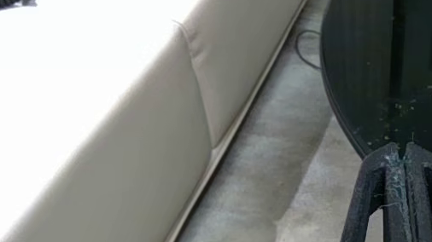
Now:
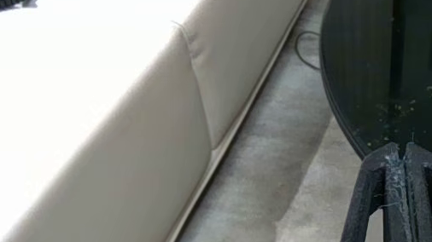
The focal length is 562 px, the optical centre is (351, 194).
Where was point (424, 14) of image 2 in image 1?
[425, 13]
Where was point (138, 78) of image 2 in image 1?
[138, 77]
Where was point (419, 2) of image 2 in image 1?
[420, 1]
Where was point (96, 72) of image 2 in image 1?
[95, 70]
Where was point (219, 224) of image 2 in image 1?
[219, 223]
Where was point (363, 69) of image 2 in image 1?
[363, 68]
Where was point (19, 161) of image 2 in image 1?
[18, 160]
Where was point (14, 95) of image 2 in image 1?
[13, 93]
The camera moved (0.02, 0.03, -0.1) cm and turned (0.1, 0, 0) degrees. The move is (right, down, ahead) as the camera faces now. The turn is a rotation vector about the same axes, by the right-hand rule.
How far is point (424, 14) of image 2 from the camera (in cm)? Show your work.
Match in image 1: (425, 13)
Lens distortion: small
Without the rotation = (425, 13) rotated by (-0.1, 0, 0) degrees = (425, 14)
Disparity in x = 425 - 424 = 1 px, too small to triangulate
Depth ≈ 73.7 cm
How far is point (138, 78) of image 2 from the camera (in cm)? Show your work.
Match in image 1: (138, 77)
Lens distortion: small
Without the rotation = (138, 77) rotated by (-0.1, 0, 0) degrees = (138, 78)
Disparity in x = 138 - 138 = 0 px, too small to triangulate
Depth ≈ 73.0 cm
